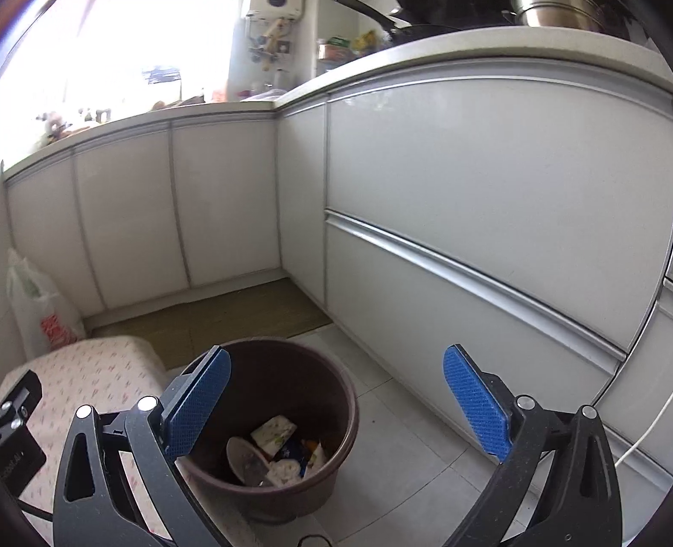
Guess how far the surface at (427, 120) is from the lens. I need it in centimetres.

35.2

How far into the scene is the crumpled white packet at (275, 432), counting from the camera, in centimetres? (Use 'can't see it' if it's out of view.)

42.3

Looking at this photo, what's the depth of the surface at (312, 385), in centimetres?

39.9

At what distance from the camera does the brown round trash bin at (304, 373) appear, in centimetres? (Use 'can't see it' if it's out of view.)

39.6

